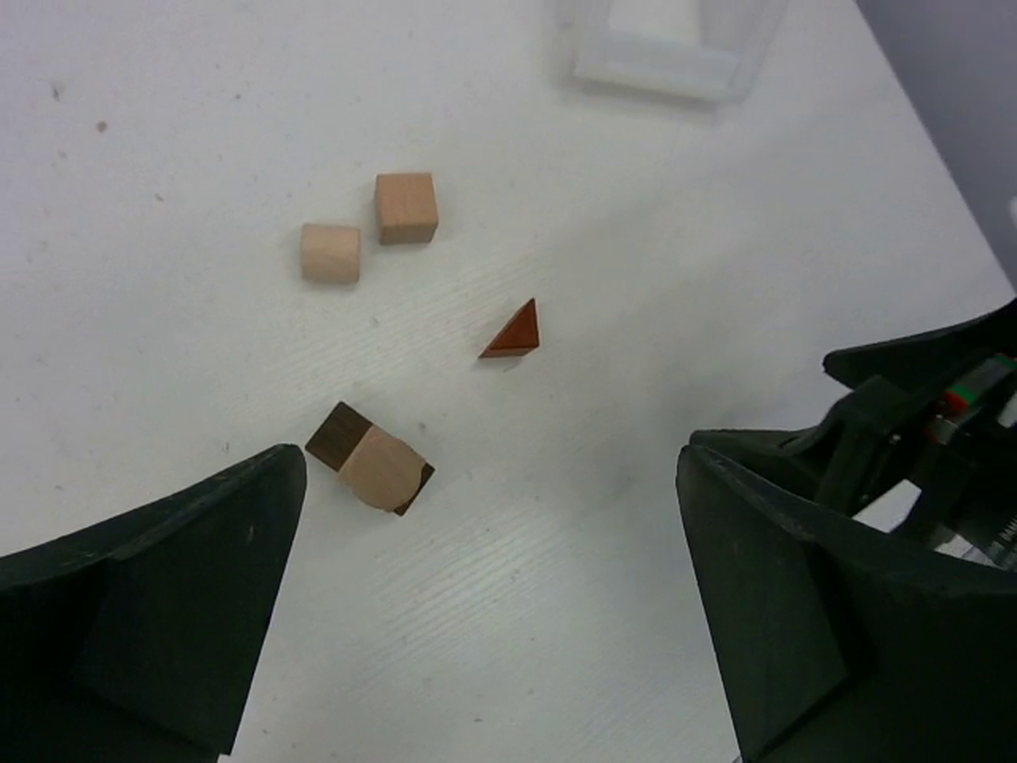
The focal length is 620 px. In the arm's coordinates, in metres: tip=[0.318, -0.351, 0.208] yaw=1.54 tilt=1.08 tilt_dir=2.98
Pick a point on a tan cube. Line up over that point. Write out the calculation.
Tan cube: pixel (404, 197)
Going straight down, the gripper lands at: (407, 511)
Offset right in the picture: about -0.013 m
Offset up in the picture: about 0.164 m
Picture right, in the arm's axes = (cos(yaw), sin(yaw)) = (cos(1.54), sin(1.54)) = (0.031, 1.000)
Picture up, in the arm's axes = (-sin(yaw), cos(yaw)) = (-1.000, 0.031)
Move = offset right * picture right + offset up * picture up = -0.013 * (0.031, 1.000) + 0.164 * (-1.000, 0.031) = (-0.164, -0.008) m
New position = tip + move = (0.318, -0.351) + (-0.164, -0.008) = (0.154, -0.359) m
Length of the move = sqrt((-0.164)^2 + (-0.008)^2) = 0.164 m
Lined up before the move (within 0.02 m)? 0.164 >= 0.02, so no
